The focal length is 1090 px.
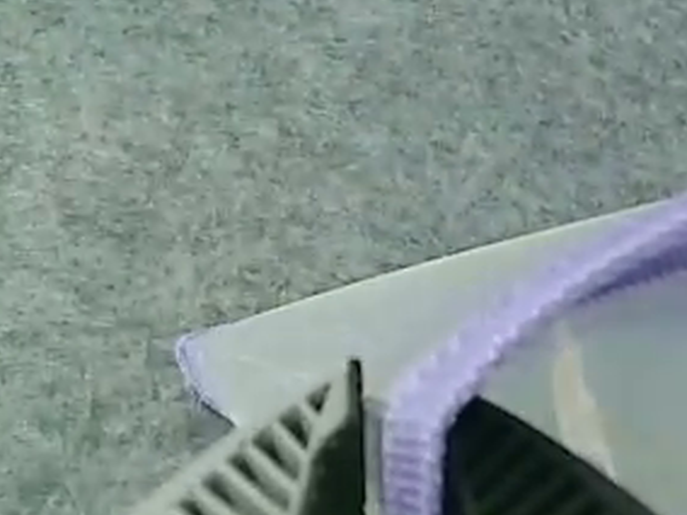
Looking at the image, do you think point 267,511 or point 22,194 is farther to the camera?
point 22,194

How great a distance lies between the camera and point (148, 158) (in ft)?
1.111

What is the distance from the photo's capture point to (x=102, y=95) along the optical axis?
0.345 meters

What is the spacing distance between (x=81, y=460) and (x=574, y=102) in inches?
7.69

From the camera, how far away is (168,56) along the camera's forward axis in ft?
1.162

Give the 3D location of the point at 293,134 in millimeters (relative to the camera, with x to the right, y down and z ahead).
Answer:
(-16, -39, 350)

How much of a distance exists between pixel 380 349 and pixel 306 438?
206 mm

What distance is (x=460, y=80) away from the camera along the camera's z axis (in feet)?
1.201

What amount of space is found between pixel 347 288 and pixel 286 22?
0.320 ft

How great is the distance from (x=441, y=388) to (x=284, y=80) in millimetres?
257

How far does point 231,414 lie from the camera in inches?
12.09

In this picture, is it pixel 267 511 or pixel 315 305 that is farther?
pixel 315 305

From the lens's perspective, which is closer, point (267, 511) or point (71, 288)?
point (267, 511)

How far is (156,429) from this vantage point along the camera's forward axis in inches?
12.02

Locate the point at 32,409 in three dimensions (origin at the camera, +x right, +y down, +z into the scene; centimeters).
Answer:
(-8.2, 4.0, 30.3)

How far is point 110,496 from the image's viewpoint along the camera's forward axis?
296mm

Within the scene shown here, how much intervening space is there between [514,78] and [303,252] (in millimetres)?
100

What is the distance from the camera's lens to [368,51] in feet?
1.201

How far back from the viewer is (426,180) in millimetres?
349

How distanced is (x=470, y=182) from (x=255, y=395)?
99 millimetres

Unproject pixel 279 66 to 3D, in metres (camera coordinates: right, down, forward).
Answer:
(-0.021, -0.063, 0.359)
